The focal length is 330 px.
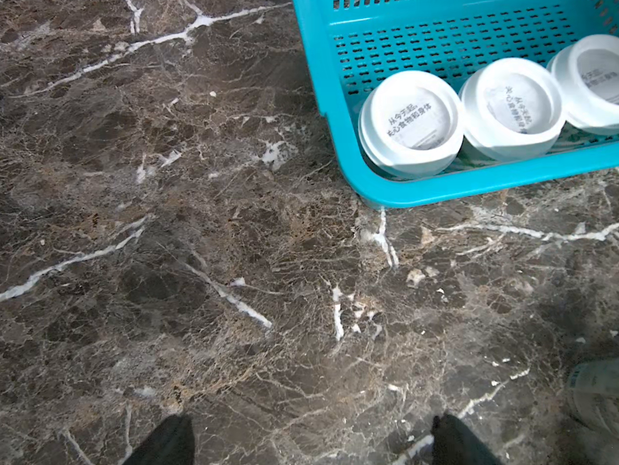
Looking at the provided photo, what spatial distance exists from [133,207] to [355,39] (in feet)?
0.857

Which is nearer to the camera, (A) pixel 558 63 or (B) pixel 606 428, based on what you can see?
(B) pixel 606 428

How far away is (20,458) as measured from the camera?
228 millimetres

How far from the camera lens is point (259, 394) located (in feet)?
0.800

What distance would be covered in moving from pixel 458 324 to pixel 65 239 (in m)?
0.325

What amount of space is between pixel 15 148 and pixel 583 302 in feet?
1.652

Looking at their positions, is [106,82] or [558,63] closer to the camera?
[558,63]

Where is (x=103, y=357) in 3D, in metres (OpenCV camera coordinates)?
(-0.154, 0.088, 0.249)

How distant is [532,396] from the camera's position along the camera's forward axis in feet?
0.813

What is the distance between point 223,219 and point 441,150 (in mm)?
177

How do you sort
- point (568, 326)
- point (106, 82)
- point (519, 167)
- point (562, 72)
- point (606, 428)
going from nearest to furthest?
point (519, 167), point (606, 428), point (562, 72), point (568, 326), point (106, 82)

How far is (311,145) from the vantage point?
30.7cm

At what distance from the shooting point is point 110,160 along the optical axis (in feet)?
0.978

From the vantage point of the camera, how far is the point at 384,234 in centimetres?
28.4

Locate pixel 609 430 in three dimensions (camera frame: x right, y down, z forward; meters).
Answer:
(0.198, 0.122, 0.215)

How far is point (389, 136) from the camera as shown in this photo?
21.7 centimetres

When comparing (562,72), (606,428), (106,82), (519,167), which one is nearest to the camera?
(519,167)

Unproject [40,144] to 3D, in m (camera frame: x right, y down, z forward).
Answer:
(-0.240, -0.074, 0.301)

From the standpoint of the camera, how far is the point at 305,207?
0.949 feet

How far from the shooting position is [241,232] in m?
0.281

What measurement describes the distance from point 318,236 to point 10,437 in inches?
10.21

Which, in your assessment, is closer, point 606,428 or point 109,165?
point 606,428
